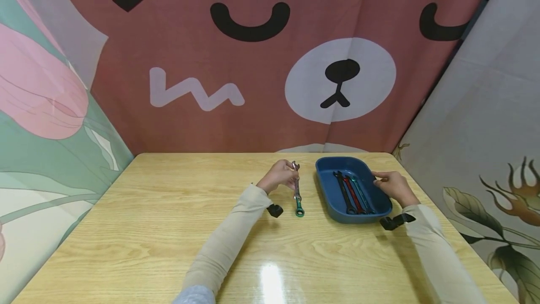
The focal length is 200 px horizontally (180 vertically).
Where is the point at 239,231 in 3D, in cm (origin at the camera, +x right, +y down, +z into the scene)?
(-6.0, 18.6, 42.0)

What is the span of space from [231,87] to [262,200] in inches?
14.75

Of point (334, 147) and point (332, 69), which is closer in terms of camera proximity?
point (332, 69)

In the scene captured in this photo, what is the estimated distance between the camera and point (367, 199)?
59.2 cm

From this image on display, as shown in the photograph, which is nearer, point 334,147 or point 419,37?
point 419,37

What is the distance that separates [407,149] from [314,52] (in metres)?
0.499

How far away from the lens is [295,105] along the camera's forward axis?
642 mm

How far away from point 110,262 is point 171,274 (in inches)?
5.84

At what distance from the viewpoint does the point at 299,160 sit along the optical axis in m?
0.747

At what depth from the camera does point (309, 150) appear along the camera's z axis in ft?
2.570

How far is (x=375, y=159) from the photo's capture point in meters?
0.758

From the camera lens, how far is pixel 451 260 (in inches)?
13.89

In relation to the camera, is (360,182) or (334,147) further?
(334,147)

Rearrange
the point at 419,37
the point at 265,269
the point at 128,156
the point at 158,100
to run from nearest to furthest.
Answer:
the point at 265,269 → the point at 419,37 → the point at 158,100 → the point at 128,156

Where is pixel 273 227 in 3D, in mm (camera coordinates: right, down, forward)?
(15, 219, 525)

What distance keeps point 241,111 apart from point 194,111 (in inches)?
6.05

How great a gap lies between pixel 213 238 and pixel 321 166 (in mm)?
388

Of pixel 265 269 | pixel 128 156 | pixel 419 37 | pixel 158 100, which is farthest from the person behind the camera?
pixel 128 156

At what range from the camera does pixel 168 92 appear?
611mm

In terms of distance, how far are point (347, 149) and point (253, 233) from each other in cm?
52.7

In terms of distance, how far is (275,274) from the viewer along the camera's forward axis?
1.410 ft

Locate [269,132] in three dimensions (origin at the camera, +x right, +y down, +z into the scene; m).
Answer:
(0.005, -0.077, 0.716)

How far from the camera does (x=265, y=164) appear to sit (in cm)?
72.1
